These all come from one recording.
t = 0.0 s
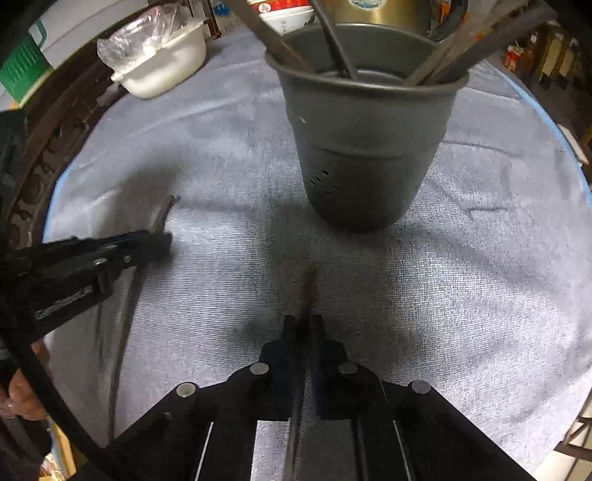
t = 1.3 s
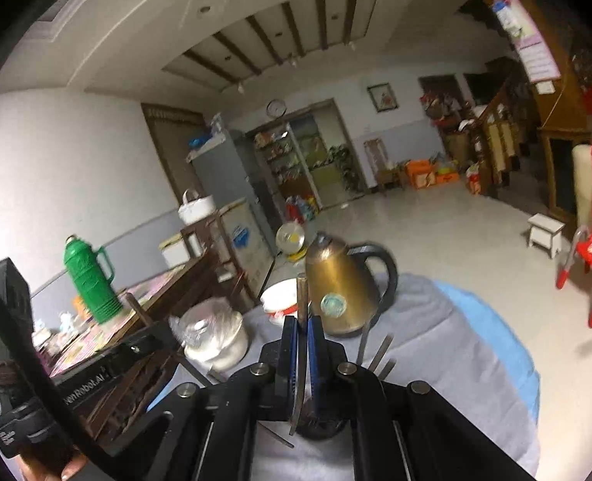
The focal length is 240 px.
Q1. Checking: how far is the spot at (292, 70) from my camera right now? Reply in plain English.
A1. About 3574 mm.

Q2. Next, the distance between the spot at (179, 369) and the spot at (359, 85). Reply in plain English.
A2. Just about 4827 mm.

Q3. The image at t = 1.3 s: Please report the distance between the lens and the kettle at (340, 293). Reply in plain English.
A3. Roughly 458 mm from the viewpoint.

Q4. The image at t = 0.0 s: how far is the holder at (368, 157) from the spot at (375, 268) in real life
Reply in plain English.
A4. Straight line: 70 mm.

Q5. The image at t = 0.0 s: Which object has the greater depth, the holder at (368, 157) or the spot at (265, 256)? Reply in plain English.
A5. That's the spot at (265, 256).

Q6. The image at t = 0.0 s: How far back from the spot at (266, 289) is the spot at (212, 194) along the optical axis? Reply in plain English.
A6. 36 mm farther.

